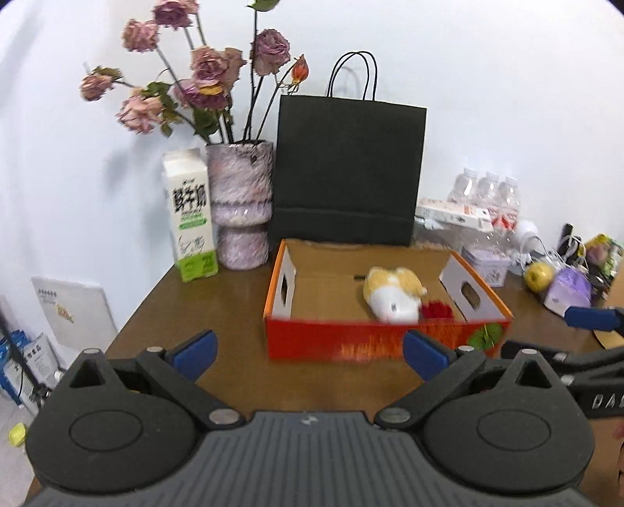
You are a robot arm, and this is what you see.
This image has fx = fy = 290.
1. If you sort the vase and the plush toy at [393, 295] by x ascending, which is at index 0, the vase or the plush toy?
the vase
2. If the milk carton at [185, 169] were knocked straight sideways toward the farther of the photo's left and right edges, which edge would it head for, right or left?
right
